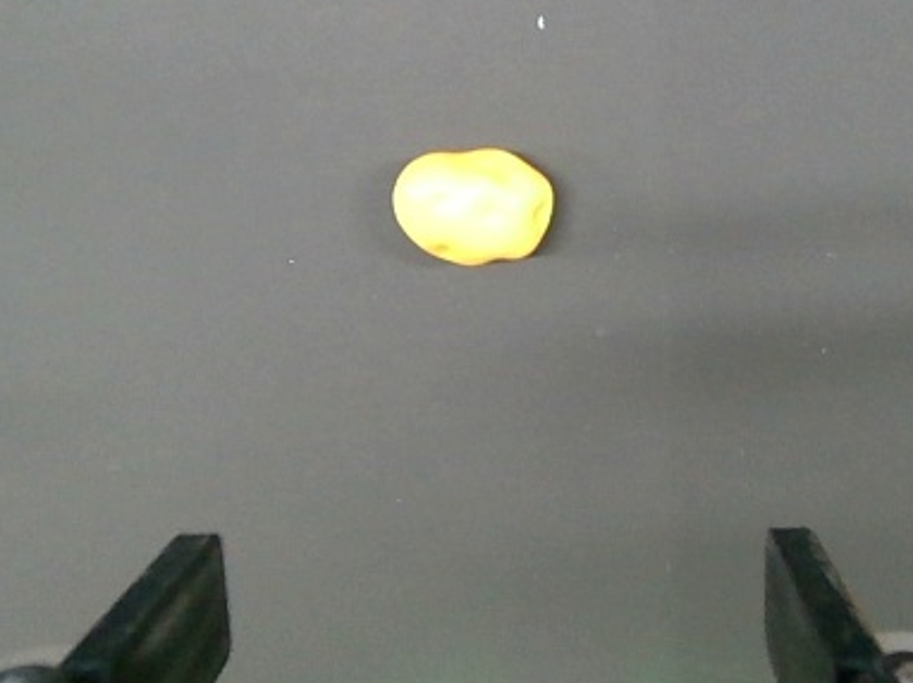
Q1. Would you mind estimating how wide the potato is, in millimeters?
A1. 94

